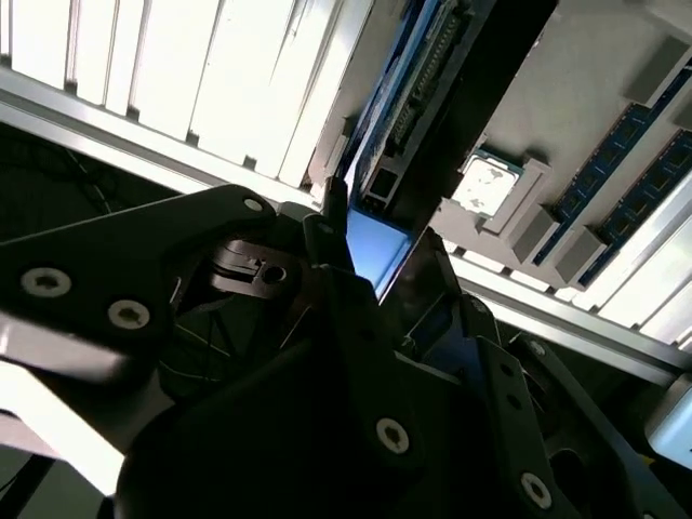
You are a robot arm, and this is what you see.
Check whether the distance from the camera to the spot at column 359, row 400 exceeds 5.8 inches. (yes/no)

no

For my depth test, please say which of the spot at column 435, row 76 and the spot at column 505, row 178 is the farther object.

spot at column 505, row 178

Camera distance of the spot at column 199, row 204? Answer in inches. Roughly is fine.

4

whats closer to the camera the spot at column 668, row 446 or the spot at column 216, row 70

spot at column 216, row 70

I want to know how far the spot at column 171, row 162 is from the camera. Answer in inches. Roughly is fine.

11

